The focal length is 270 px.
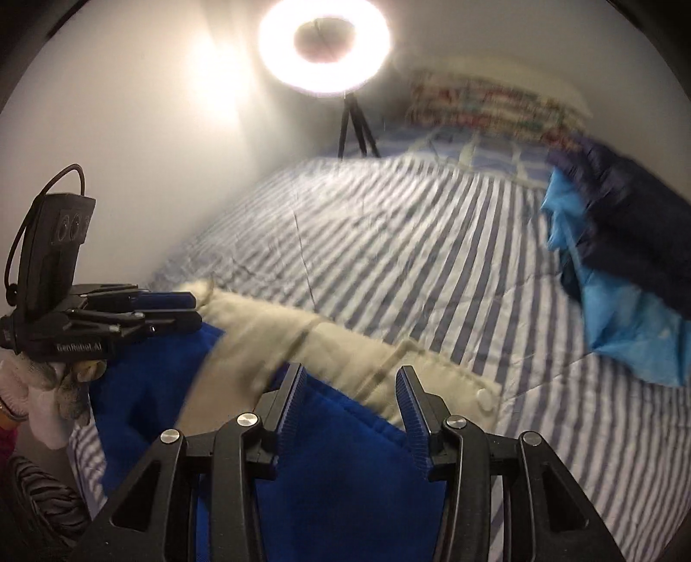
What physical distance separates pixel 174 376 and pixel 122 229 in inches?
16.08

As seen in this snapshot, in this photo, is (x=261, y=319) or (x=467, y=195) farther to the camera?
(x=467, y=195)

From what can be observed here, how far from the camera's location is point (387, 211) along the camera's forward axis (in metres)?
0.37

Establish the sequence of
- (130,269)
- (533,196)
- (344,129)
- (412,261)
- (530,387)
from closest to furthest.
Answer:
(530,387), (412,261), (533,196), (130,269), (344,129)

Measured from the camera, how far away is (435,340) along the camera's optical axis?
0.700 ft

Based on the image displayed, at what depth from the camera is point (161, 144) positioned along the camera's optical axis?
0.38 metres

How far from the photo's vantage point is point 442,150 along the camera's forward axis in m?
0.58

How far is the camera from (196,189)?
494 millimetres

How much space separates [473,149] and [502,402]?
0.68 meters

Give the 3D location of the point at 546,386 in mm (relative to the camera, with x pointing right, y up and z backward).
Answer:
(161, -69, -160)

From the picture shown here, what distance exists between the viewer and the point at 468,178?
1.379ft

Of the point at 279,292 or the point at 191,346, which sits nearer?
the point at 191,346

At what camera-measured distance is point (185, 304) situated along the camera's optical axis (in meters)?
0.21

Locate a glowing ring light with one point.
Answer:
[324, 43]

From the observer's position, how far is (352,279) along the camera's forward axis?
0.28 metres

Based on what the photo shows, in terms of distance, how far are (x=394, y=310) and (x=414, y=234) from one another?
0.417ft

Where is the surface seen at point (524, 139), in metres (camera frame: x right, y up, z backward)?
(0.637, 0.569, -0.662)

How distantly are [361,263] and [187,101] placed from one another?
1.743ft
